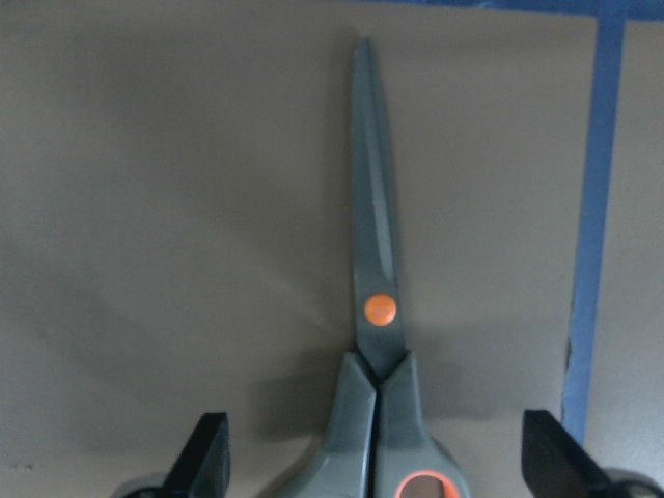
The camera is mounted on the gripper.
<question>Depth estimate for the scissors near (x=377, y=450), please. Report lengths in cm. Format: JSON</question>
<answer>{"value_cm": 15.9}</answer>
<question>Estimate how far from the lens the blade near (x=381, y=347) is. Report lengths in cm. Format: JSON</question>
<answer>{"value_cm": 15.7}</answer>
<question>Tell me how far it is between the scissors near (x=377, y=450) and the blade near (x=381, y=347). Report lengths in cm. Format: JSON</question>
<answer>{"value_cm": 3.5}</answer>
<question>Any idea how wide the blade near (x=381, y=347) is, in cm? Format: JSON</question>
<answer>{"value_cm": 1.3}</answer>
